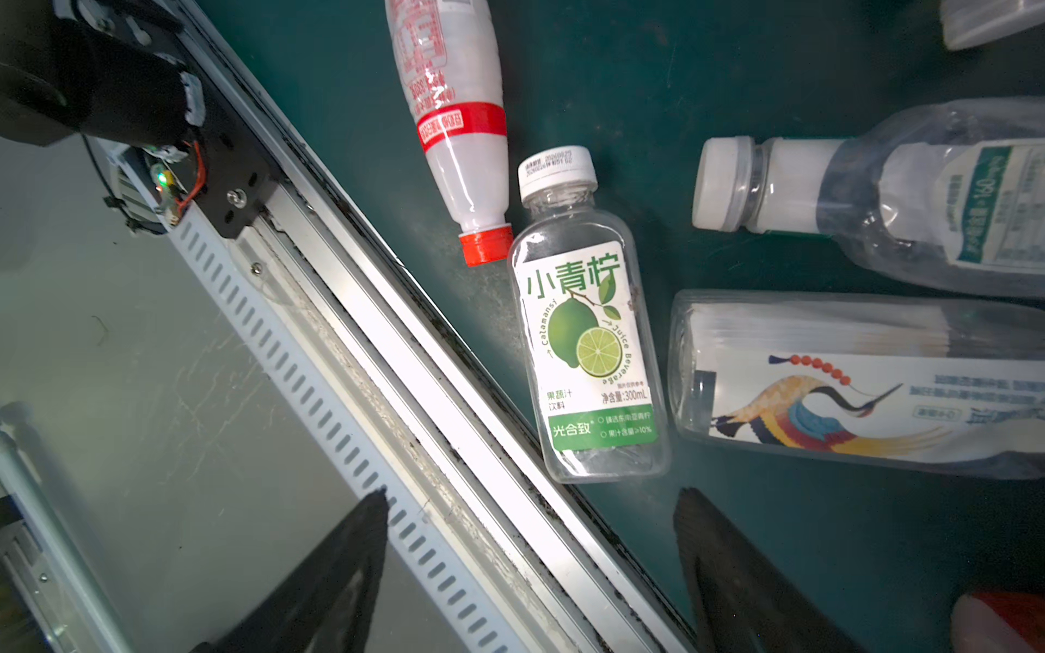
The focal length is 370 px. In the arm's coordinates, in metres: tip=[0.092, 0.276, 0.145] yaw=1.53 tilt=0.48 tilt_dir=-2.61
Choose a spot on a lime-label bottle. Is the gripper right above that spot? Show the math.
Lime-label bottle: pixel (588, 351)
Where the gripper would land: (571, 393)
Error right in the image ≈ 0.009 m
Error up in the image ≈ 0.020 m
Image right, in the arm's axes = (cos(yaw), sin(yaw)) = (cos(1.53), sin(1.53)) = (0.041, 0.999)
Image up, in the arm's axes = (-sin(yaw), cos(yaw)) = (-0.999, 0.041)
Move = error right × image right + error up × image up = 0.009 × (0.041, 0.999) + 0.020 × (-0.999, 0.041) = (-0.020, 0.010) m
New position = tip + move = (0.092, 0.276) + (-0.020, 0.010) = (0.072, 0.286) m
Length of the move = √((-0.020)² + 0.010²) = 0.022 m
Lined up (within 0.02 m)? 0.022 ≥ 0.02, so no
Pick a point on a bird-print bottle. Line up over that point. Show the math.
Bird-print bottle: pixel (849, 385)
Where the gripper would land: (571, 393)
Error right in the image ≈ 0.104 m
Error up in the image ≈ 0.018 m
Image right, in the arm's axes = (cos(yaw), sin(yaw)) = (cos(1.53), sin(1.53)) = (0.041, 0.999)
Image up, in the arm's axes = (-sin(yaw), cos(yaw)) = (-0.999, 0.041)
Move = error right × image right + error up × image up = 0.104 × (0.041, 0.999) + 0.018 × (-0.999, 0.041) = (-0.014, 0.105) m
New position = tip + move = (0.092, 0.276) + (-0.014, 0.105) = (0.078, 0.381) m
Length of the move = √((-0.014)² + 0.105²) = 0.106 m
Already lined up (within 0.02 m)? 0.106 ≥ 0.02, so no
